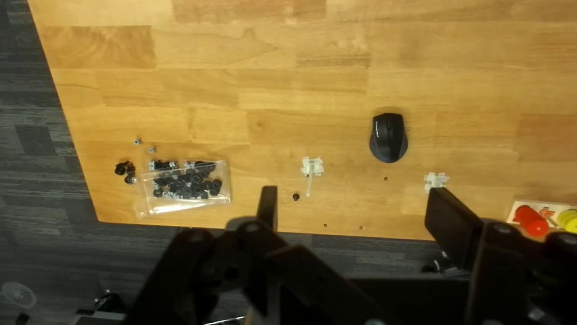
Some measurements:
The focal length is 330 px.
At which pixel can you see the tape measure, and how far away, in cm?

no tape measure in this image

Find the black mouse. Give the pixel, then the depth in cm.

(389, 136), 62.7 cm

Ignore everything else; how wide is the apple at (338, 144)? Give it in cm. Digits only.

not found

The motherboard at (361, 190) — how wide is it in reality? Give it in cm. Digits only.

no motherboard in this image

